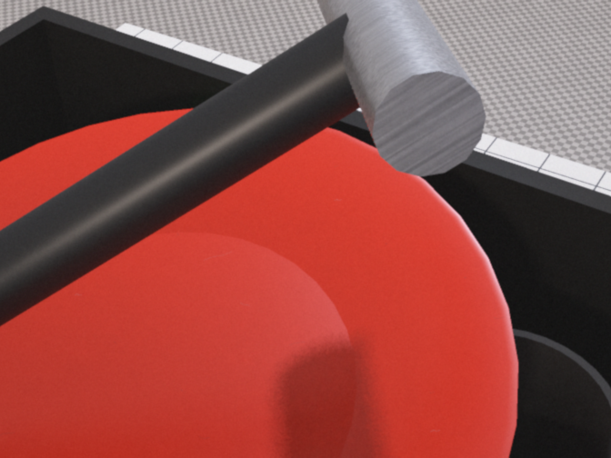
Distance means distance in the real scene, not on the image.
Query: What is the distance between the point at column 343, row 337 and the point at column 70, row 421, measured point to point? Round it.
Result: around 10 centimetres
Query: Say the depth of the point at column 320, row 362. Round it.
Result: around 34 centimetres
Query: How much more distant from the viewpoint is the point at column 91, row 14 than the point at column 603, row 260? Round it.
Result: around 230 centimetres
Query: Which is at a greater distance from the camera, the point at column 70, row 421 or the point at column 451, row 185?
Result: the point at column 451, row 185
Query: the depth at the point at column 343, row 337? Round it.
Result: around 35 centimetres
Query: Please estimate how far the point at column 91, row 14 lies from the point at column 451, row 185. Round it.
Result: around 242 centimetres
